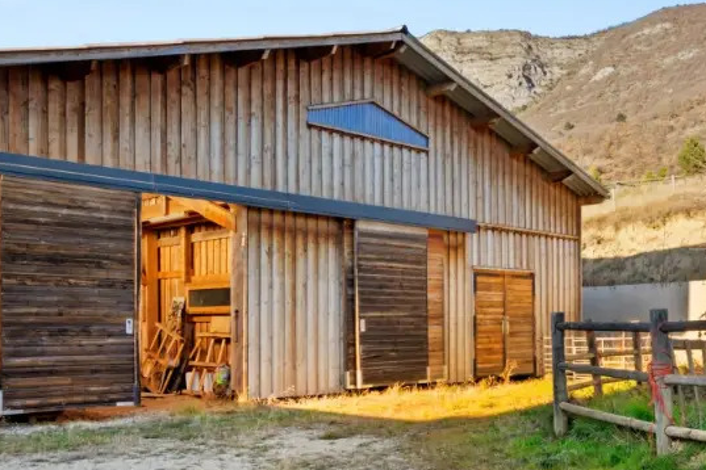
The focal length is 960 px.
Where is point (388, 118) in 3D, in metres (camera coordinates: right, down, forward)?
(0.66, -2.09, 17.11)

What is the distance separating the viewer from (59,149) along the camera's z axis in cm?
1287

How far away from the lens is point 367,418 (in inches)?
510

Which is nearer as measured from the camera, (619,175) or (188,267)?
(188,267)

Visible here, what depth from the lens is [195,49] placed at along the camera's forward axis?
13737mm

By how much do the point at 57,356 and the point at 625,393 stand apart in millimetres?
7083

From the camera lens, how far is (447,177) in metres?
17.9

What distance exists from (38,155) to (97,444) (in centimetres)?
378

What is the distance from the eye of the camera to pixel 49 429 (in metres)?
12.0

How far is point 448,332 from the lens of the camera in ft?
58.6

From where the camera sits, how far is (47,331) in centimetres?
1256

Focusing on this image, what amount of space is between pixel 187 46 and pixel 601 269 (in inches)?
648

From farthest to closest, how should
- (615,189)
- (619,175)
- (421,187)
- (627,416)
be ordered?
1. (619,175)
2. (615,189)
3. (421,187)
4. (627,416)

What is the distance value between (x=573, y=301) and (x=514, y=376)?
95.7 inches

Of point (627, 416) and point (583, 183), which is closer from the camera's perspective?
point (627, 416)

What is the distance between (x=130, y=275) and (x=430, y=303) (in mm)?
6185

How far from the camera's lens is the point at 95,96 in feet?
43.5

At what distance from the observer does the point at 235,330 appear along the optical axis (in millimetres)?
14865

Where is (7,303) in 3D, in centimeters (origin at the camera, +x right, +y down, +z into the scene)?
(-411, 80, 1220)

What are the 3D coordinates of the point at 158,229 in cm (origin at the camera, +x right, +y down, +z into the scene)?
(-391, -16, 2025)

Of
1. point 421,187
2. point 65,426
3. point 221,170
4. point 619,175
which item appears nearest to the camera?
point 65,426

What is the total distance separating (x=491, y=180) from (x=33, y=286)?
30.6ft

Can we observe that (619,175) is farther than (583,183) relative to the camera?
Yes
